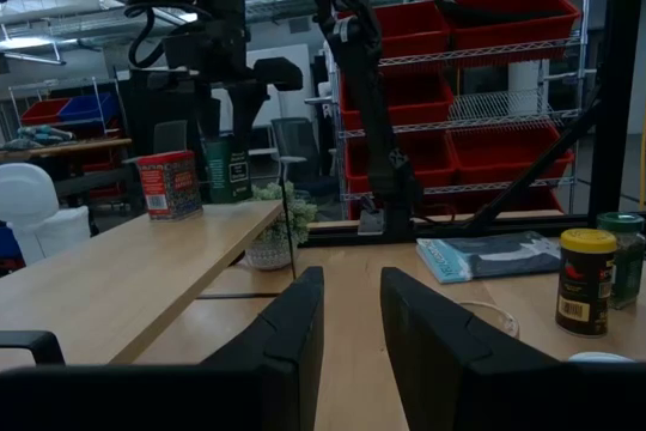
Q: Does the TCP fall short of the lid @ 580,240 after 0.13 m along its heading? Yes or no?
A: Yes.
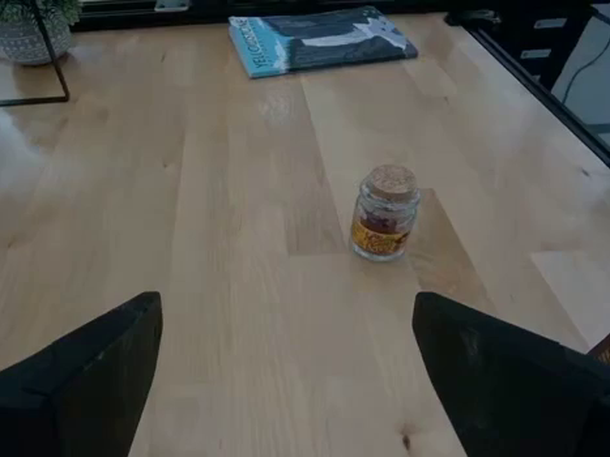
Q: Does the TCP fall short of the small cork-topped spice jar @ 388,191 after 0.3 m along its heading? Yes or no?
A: No.
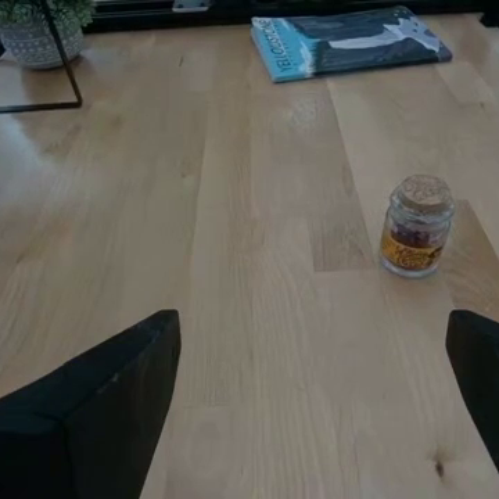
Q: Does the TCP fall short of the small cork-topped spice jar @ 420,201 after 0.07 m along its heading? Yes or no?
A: Yes.
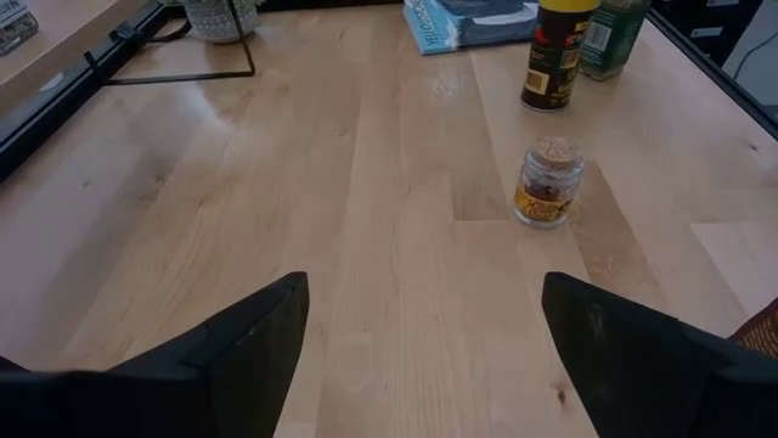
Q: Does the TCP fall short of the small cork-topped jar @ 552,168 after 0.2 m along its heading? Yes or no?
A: No.
